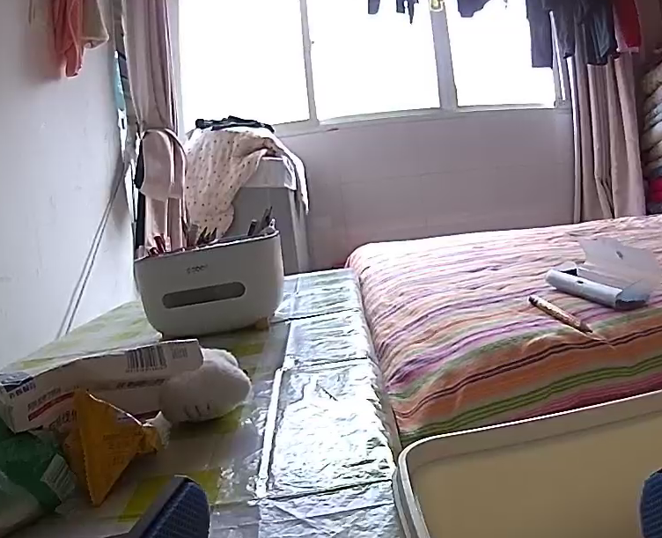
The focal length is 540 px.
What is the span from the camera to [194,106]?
2.88 metres

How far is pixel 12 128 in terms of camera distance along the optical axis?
1138 mm

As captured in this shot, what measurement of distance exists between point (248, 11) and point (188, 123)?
0.78 m

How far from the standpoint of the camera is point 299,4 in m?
2.89

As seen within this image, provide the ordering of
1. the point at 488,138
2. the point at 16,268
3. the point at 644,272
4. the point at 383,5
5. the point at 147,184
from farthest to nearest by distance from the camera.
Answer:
the point at 488,138 > the point at 383,5 > the point at 147,184 > the point at 16,268 > the point at 644,272

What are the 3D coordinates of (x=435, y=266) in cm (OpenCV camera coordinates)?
(20.7, -0.6, 106.8)

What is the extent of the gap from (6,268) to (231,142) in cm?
144.7

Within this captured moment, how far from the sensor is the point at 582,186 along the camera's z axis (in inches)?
112.70

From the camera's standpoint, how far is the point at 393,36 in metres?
2.95

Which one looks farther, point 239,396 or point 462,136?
point 462,136

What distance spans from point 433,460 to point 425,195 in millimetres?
2799

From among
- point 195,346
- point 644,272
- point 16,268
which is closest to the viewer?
point 195,346

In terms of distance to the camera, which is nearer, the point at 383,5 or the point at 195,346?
the point at 195,346

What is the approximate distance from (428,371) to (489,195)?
268.2 cm

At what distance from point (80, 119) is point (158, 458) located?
1.50 metres

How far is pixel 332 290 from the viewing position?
37.44 inches

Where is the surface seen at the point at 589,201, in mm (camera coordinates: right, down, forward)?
(1465, -418, 2851)

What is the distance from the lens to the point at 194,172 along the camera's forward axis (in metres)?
2.35

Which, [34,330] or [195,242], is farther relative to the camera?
[195,242]

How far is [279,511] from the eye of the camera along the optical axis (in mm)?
251

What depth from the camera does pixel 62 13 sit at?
1.30 m

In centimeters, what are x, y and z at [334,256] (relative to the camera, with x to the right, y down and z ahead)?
(2.1, -6.8, 301.1)

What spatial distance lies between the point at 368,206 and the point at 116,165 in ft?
5.00
